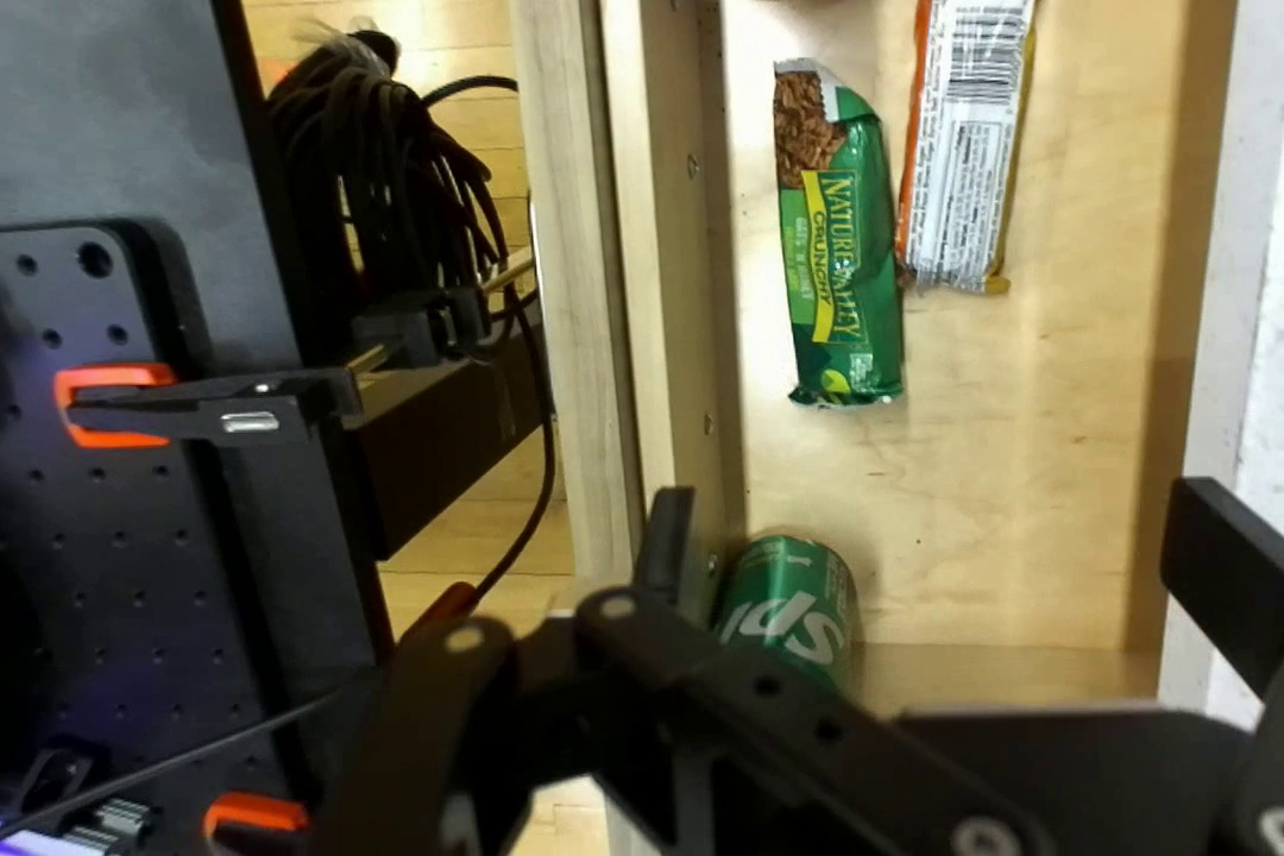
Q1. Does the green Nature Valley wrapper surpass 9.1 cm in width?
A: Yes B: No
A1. B: No

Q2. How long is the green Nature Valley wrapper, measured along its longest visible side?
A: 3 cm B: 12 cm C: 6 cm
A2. B: 12 cm

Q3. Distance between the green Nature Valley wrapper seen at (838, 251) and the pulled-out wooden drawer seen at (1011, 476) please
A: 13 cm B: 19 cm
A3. A: 13 cm

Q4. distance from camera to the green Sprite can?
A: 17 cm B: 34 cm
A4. B: 34 cm

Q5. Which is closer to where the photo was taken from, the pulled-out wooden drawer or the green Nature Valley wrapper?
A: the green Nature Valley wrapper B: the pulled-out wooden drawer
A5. A: the green Nature Valley wrapper

